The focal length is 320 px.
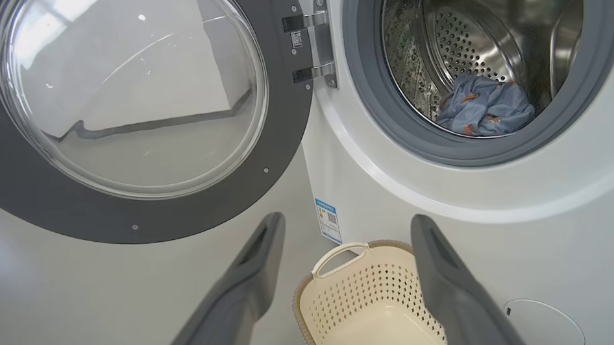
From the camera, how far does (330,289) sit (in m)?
0.535

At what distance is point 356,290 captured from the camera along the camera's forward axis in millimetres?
563

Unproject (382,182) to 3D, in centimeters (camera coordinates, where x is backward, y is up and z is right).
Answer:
(-52.7, -1.8, 12.8)

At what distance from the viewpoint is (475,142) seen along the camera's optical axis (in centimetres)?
41.2

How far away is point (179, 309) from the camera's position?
0.668 meters

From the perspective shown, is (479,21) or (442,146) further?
(479,21)

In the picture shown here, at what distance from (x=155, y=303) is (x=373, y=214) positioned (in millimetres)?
491

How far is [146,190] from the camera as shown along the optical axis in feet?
1.472

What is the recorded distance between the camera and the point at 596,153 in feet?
0.951

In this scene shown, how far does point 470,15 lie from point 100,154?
68.6cm

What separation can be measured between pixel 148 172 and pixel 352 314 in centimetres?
40.8

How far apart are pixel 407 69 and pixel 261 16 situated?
1.213 feet

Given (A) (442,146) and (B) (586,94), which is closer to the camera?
(B) (586,94)

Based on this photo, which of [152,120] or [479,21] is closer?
[152,120]

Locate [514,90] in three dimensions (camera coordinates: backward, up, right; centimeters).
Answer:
(-45.1, 12.5, 31.4)

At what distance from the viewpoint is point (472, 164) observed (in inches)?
15.87

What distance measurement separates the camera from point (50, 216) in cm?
41.3

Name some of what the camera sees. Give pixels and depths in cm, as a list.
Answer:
- cream basket (339,308): 55.3 cm
- washing machine (572,211): 31.5 cm
